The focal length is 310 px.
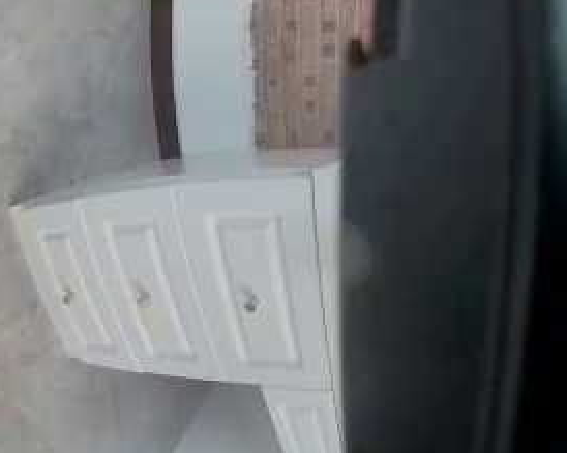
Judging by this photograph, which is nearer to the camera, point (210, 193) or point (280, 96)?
point (210, 193)

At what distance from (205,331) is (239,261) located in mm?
168

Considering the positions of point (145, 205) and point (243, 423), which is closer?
point (145, 205)

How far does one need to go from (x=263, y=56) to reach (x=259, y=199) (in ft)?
2.556

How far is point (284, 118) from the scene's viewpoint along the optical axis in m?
1.082

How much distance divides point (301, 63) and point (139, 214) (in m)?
0.727

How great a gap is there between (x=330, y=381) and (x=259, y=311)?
18.0 cm

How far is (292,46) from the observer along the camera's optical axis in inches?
39.79

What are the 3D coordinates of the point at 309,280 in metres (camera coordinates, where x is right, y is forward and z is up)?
(0.036, 0.475, -0.080)

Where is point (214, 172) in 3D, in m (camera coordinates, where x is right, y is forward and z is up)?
(-0.101, 0.493, 0.078)

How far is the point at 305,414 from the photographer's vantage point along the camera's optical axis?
0.569m

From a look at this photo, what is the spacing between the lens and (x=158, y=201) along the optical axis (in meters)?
0.530

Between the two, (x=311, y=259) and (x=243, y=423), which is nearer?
(x=311, y=259)

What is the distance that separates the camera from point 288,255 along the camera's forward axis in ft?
1.558

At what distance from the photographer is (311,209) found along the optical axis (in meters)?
0.445

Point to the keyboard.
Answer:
(491, 232)

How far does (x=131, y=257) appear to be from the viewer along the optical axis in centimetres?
58.7

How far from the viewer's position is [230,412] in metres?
1.266
